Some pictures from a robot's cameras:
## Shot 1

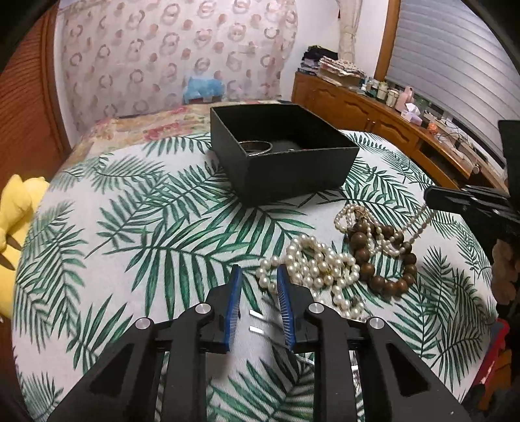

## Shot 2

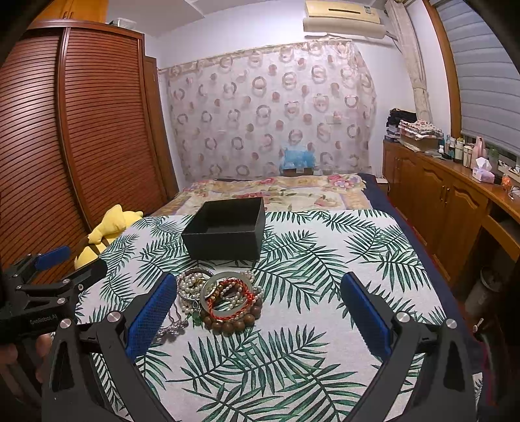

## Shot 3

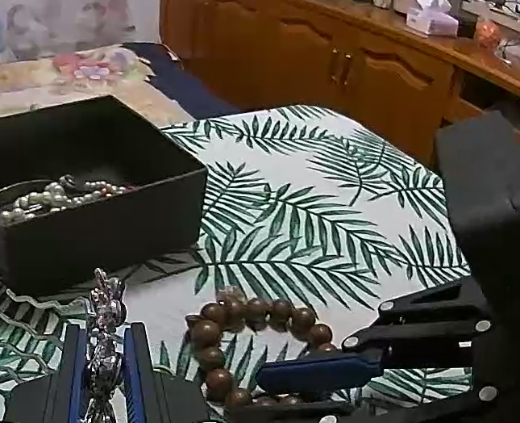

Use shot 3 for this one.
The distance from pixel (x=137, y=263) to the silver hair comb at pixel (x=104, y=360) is 19.3 cm.
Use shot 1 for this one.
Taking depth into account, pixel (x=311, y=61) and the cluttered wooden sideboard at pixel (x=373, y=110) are 100.0 cm apart.
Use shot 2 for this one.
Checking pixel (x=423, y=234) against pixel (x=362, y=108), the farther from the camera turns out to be pixel (x=362, y=108).
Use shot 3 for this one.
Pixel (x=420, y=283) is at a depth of 33.9 cm.
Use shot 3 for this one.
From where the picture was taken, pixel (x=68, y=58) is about 140.2 cm away.
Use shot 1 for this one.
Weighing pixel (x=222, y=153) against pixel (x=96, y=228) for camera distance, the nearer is pixel (x=96, y=228).
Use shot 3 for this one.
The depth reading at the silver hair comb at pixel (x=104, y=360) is 10.9 cm.
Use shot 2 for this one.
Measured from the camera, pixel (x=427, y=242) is 112.3 cm away.
